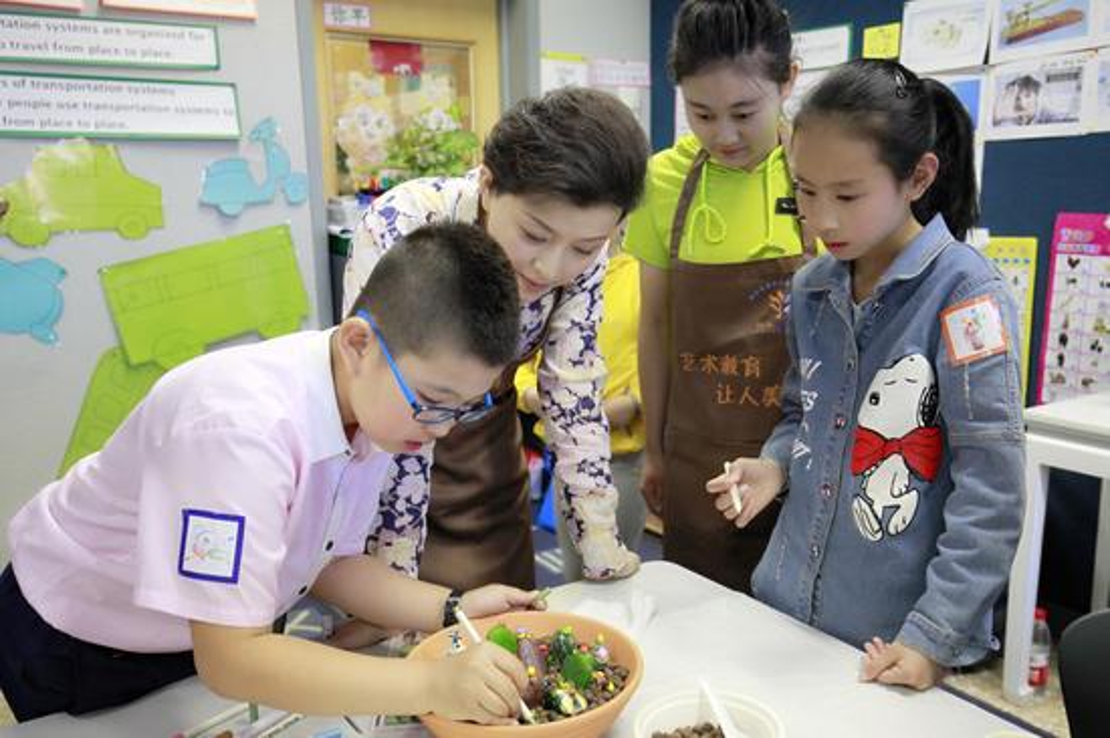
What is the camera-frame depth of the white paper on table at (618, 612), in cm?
111.6
